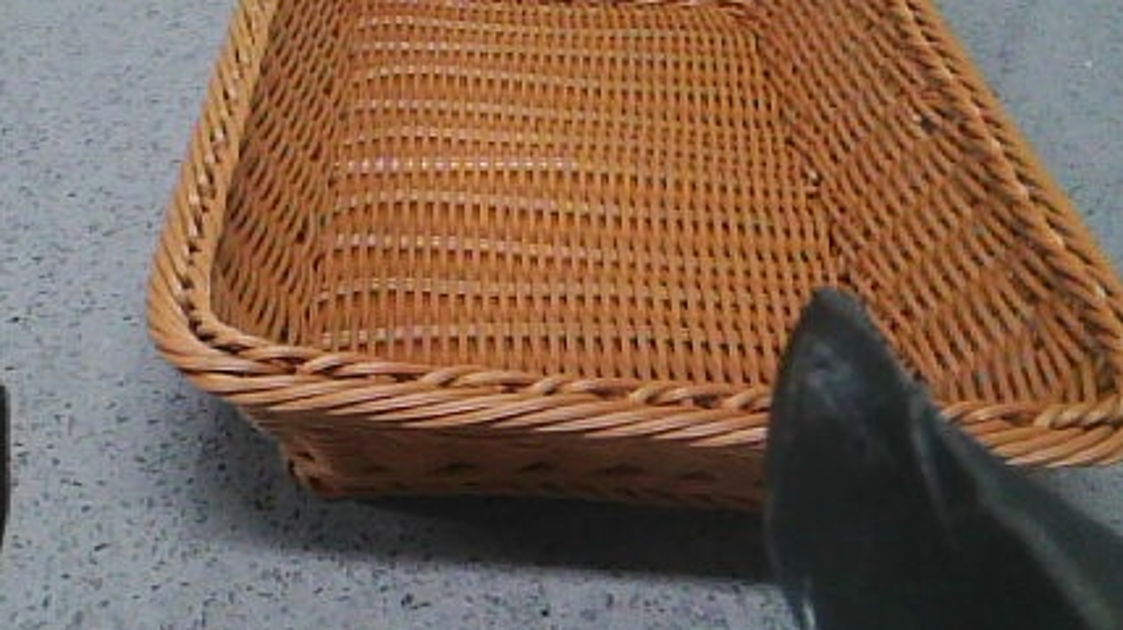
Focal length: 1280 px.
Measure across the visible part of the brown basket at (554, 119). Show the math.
True size: about 24.3 cm
Opposite edges: (185, 165), (1056, 189)
Size in the image = sqrt((1056 - 185)^2 + (189 - 165)^2) = 871 px
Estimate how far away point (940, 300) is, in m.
0.371
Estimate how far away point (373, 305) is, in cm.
38.7
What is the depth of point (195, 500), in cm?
33.3
